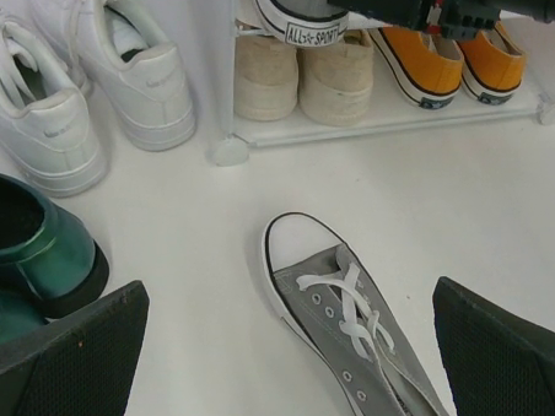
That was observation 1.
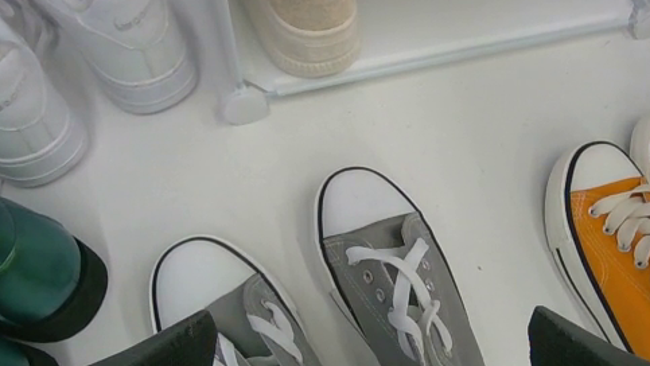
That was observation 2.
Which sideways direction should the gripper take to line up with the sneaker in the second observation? right
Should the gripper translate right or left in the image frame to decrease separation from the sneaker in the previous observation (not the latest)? left
